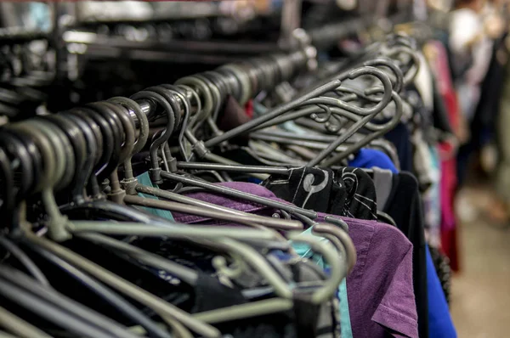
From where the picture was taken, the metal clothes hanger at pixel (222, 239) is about 0.644 meters away.
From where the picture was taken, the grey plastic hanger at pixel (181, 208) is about 0.720 meters away.
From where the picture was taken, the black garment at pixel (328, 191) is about 0.827 meters away.
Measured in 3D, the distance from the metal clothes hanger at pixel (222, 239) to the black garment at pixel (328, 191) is 0.216 meters.
